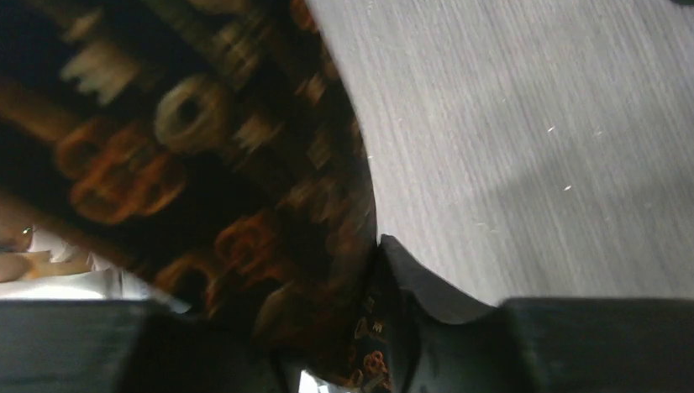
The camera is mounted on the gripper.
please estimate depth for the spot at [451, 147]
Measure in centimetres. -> 24.8 centimetres
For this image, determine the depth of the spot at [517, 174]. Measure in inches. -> 8.7 inches
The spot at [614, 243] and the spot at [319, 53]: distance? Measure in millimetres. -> 197 millimetres
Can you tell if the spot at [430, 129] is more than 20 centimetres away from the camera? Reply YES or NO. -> YES
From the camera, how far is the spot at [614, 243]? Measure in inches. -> 7.5 inches
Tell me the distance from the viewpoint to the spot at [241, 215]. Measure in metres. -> 0.064 metres
